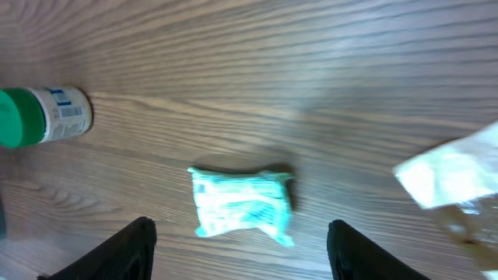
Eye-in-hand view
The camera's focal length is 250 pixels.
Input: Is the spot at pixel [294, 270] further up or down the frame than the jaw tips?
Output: Down
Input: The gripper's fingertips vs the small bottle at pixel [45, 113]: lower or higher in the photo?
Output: Lower
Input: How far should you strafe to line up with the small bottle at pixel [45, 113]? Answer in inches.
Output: 9.0 in left
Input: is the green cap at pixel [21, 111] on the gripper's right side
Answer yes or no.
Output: No
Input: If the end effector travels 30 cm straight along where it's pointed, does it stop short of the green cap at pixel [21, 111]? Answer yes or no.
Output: No
